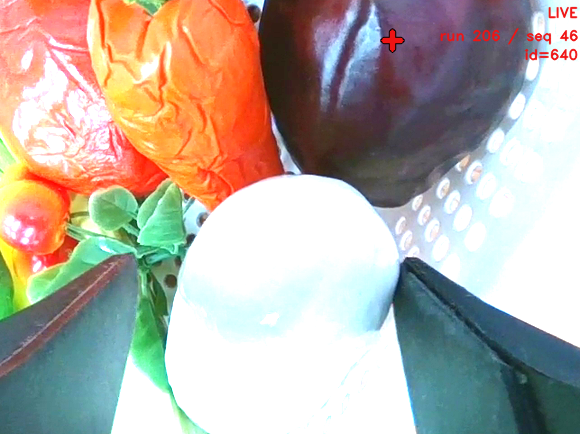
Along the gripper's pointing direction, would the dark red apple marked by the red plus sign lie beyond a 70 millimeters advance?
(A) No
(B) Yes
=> (A) No
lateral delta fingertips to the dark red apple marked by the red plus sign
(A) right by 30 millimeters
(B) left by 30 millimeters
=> (A) right by 30 millimeters
